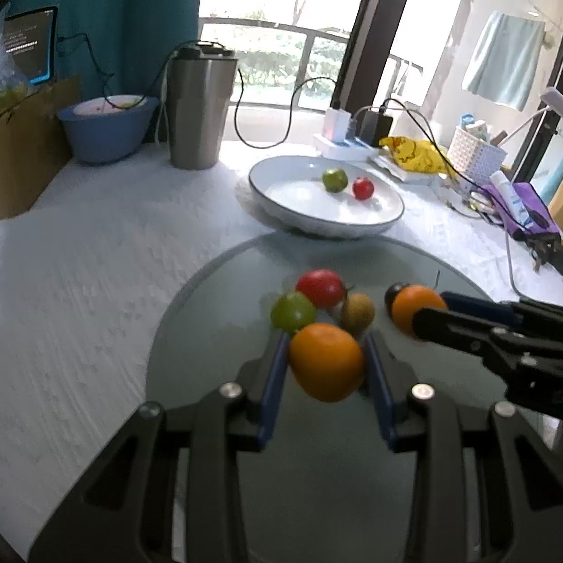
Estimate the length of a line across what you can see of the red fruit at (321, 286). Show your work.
True size ≈ 3.1 cm
Endpoints: (305, 273), (340, 302)
Apparent size = √((340 − 305)² + (302 − 273)²) = 45 px
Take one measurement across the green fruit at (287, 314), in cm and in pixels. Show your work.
True size ≈ 2.8 cm
Endpoints: (271, 324), (310, 301)
Apparent size = √((310 − 271)² + (324 − 301)²) = 45 px
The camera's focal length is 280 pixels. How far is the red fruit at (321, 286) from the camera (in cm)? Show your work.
Depth = focal length × true size ÷ apparent size = 280 × 3.1 ÷ 45 = 19.3 cm
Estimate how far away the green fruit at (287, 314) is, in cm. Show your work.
Depth = focal length × true size ÷ apparent size = 280 × 2.8 ÷ 45 = 17.4 cm
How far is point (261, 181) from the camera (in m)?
0.29
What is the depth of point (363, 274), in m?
0.24
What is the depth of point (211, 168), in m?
0.34
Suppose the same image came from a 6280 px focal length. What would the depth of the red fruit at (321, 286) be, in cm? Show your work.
Depth = focal length × true size ÷ apparent size = 6280 × 3.1 ÷ 45 = 432.6 cm
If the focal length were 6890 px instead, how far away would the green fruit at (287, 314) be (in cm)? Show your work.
Depth = focal length × true size ÷ apparent size = 6890 × 2.8 ÷ 45 = 428.7 cm
